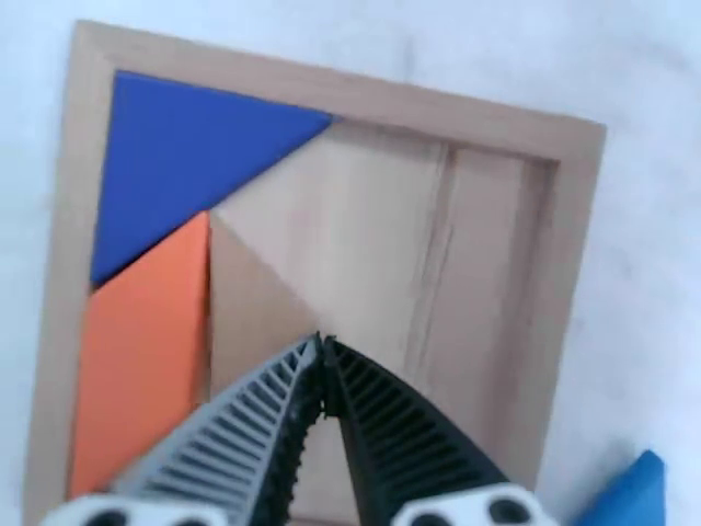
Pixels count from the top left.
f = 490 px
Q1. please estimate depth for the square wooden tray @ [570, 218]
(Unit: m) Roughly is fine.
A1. Depth: 0.14 meters.

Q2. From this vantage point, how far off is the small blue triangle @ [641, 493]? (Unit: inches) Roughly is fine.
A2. 5 inches, roughly.

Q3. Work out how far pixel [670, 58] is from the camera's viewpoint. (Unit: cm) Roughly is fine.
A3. About 13 centimeters.

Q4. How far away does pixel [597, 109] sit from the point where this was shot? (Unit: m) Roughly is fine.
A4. It's roughly 0.13 meters from the lens.

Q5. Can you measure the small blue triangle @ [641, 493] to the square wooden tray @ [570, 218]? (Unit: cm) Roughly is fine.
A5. roughly 8 centimeters

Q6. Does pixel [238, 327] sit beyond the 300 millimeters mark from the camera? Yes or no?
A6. no

